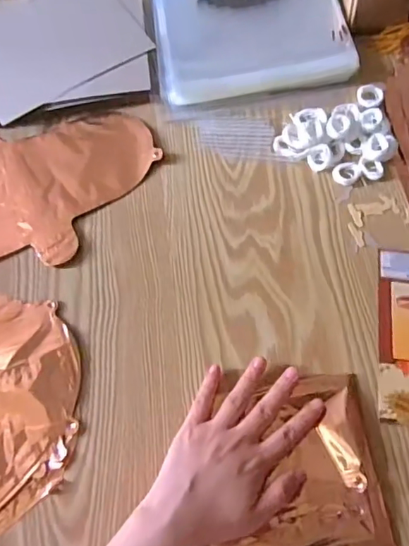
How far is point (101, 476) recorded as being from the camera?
0.42m

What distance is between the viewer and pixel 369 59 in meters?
0.54

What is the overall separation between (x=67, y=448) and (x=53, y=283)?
6.14 inches

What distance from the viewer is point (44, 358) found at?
1.495 ft

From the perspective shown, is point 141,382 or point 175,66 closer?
point 141,382

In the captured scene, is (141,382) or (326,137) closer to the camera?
(141,382)

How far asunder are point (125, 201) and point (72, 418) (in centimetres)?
22.0

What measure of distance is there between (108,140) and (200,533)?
40.2 cm

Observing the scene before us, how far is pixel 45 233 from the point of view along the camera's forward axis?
510mm

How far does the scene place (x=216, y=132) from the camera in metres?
0.54

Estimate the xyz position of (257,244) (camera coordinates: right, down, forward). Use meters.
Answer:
(0.054, -0.028, 0.479)

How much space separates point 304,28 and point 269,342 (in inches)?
14.70

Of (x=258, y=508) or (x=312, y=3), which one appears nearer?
(x=258, y=508)

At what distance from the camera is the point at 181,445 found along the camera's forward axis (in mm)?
396

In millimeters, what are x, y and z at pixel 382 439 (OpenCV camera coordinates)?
(150, 139, 395)

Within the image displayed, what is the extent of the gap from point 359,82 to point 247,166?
0.16 metres

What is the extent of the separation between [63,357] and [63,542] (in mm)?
150

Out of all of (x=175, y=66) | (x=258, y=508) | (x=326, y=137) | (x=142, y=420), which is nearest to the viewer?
(x=258, y=508)

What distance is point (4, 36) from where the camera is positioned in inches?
23.72

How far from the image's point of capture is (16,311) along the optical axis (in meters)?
0.48

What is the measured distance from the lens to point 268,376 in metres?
0.42

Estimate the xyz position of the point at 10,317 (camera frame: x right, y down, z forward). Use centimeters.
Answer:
(-18.3, 4.2, 48.0)

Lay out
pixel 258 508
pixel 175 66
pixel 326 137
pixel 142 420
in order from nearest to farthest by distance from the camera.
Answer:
pixel 258 508
pixel 142 420
pixel 326 137
pixel 175 66
